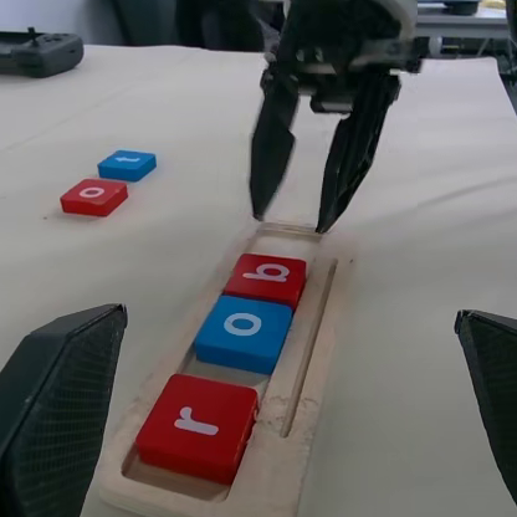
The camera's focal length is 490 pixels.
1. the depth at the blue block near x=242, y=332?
~19.5 cm
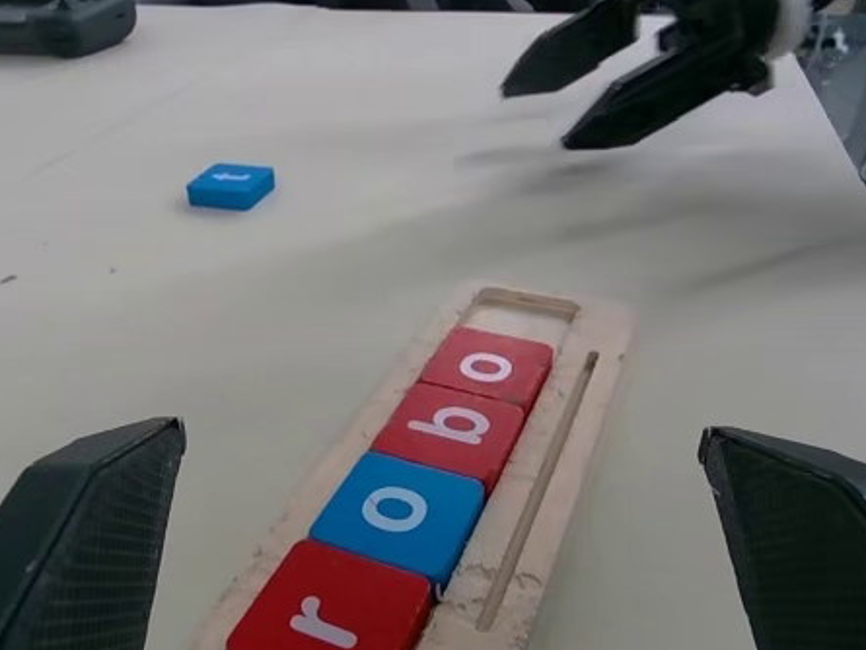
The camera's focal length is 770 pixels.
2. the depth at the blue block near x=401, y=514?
~18.0 cm
